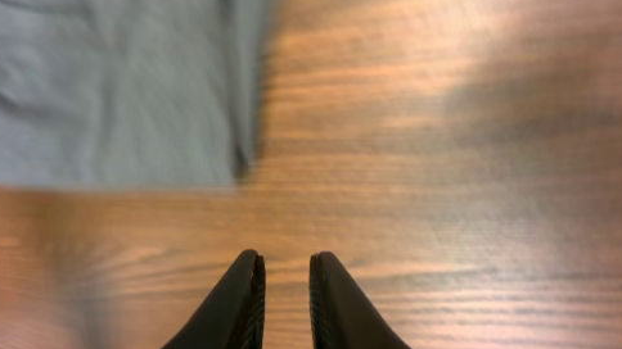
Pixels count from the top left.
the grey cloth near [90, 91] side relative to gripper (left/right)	left
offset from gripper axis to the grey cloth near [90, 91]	left: 17.9 cm, then down: 6.2 cm
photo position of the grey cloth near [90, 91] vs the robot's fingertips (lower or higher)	higher
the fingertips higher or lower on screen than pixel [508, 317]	higher
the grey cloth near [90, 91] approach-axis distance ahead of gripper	28.1 cm
